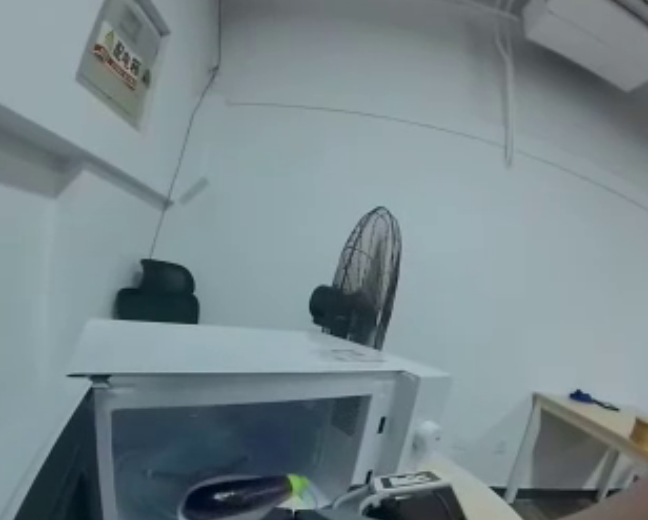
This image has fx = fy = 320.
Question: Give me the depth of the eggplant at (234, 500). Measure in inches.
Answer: About 10.9 inches.

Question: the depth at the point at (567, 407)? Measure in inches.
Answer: About 56.0 inches.

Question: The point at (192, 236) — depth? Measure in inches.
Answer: About 66.2 inches.

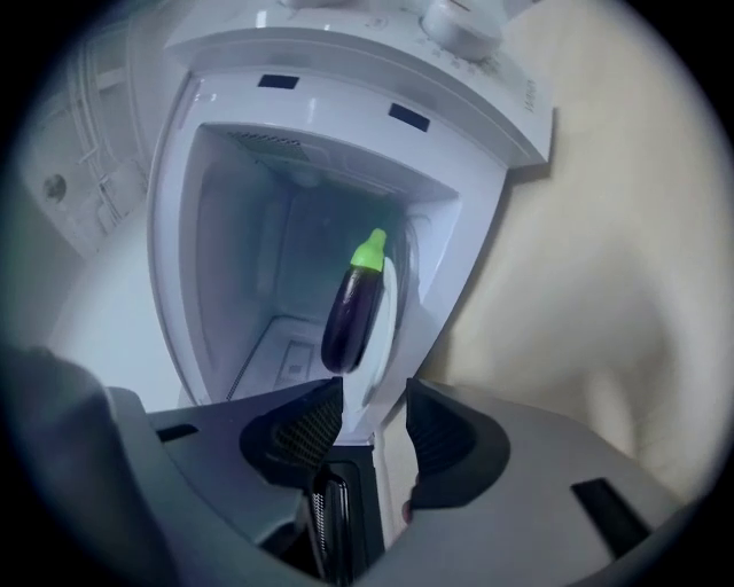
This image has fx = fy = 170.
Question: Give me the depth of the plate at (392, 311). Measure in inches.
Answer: About 5.1 inches.

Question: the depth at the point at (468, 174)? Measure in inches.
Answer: About 3.8 inches.

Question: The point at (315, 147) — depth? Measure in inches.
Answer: About 3.7 inches.

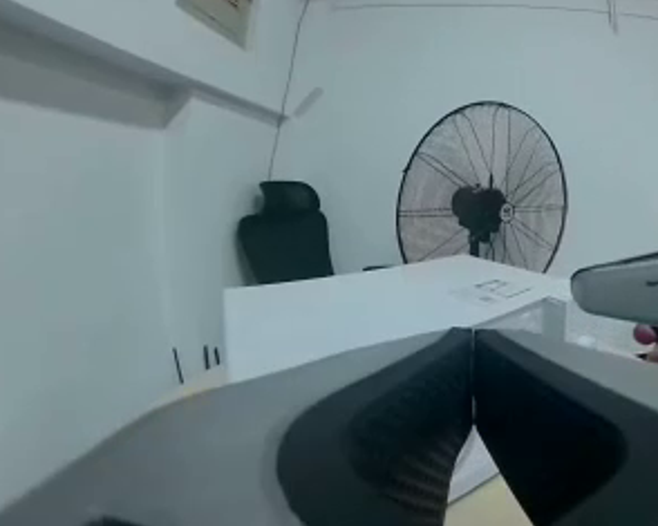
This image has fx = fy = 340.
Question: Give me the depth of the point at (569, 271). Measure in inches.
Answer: About 58.3 inches.

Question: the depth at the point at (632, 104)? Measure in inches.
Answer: About 45.1 inches.

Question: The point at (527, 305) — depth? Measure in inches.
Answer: About 14.5 inches.

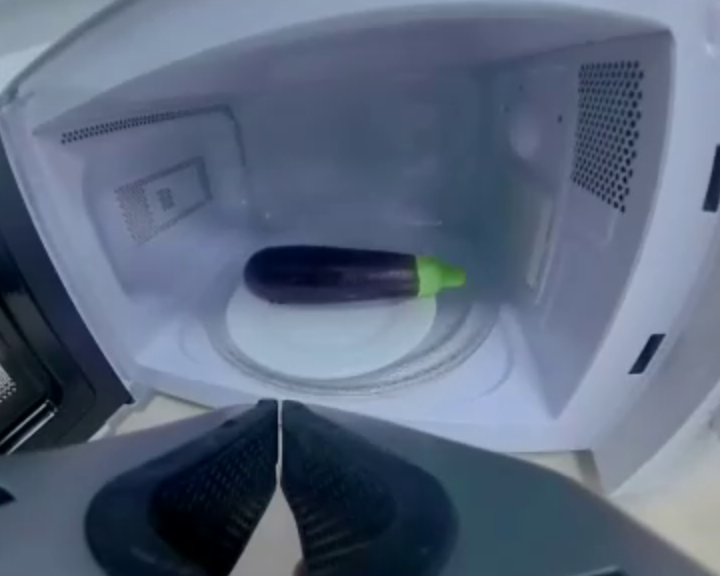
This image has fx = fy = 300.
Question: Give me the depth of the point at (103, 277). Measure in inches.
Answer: About 6.5 inches.

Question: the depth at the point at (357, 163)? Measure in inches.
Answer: About 13.1 inches.

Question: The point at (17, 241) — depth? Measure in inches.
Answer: About 4.1 inches.

